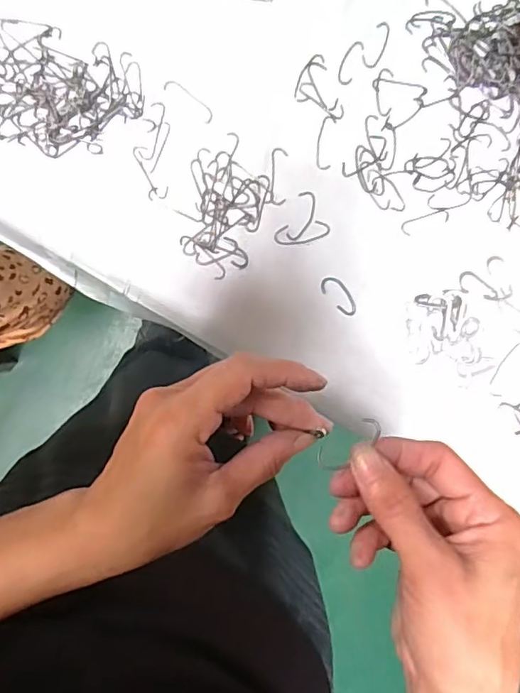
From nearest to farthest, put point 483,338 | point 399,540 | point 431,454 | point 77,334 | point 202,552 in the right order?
point 399,540
point 431,454
point 202,552
point 483,338
point 77,334

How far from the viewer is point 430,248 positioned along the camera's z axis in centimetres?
43.4

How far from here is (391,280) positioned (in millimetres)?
431

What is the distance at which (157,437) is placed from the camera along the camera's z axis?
0.234 metres

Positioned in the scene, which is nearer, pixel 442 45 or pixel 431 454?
pixel 431 454

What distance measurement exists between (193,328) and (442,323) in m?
0.200

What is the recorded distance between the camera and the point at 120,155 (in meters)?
0.401

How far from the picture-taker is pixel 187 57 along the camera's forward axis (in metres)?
0.406

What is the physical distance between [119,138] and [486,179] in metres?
0.292

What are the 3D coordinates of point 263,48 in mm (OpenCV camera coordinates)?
(2, -230, 417)

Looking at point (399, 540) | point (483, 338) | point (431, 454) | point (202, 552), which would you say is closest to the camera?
point (399, 540)

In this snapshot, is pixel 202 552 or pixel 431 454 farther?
pixel 202 552

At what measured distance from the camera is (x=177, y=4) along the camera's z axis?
403mm

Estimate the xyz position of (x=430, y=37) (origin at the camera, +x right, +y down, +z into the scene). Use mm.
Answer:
(137, -248, 432)

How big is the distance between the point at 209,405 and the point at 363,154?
28.2cm

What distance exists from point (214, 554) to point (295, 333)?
17.7 centimetres

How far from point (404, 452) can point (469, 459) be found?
0.225 meters

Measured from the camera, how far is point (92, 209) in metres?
0.404

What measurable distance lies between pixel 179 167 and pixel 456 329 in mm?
253

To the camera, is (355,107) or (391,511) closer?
(391,511)

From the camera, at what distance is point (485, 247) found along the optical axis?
0.441 meters

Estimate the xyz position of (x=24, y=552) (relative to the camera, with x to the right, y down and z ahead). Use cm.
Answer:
(-10.4, 9.1, 23.8)

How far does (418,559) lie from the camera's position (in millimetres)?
214
